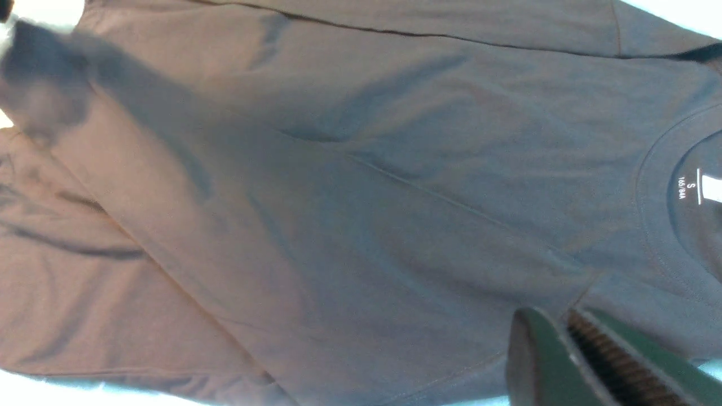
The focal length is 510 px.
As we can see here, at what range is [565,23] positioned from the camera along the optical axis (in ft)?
1.58

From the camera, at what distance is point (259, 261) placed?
408mm

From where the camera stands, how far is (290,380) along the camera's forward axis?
0.36 metres

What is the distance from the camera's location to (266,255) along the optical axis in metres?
0.41

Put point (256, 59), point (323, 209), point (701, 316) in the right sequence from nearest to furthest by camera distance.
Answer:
point (701, 316) → point (323, 209) → point (256, 59)

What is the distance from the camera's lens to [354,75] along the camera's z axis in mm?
482

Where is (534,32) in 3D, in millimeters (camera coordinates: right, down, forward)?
(153, -169, 481)

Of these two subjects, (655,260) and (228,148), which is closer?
(655,260)

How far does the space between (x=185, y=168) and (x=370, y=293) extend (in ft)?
0.68

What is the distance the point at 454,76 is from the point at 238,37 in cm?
22.5

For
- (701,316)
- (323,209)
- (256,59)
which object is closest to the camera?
(701,316)

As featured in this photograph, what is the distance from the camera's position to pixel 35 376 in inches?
15.26

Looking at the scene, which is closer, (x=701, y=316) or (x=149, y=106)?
(x=701, y=316)

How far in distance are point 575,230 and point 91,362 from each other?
379 mm

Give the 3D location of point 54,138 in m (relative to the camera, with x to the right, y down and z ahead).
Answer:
(-0.304, -0.071, 0.494)

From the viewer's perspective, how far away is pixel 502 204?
40.7 centimetres

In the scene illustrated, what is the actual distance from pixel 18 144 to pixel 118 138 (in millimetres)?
105

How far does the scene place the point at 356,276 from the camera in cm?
39.3

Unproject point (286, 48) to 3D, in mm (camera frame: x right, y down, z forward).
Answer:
(-84, -164, 512)

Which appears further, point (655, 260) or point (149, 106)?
point (149, 106)

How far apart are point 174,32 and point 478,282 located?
0.41 metres

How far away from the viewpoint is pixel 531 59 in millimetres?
470

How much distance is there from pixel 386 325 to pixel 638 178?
0.23 m
